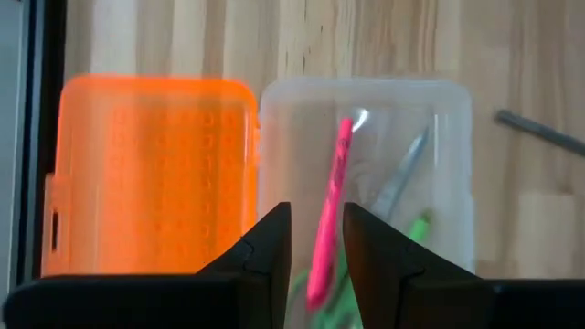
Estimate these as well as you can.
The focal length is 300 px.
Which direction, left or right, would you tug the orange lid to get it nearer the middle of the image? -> Right
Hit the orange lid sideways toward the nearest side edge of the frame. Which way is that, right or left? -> Left
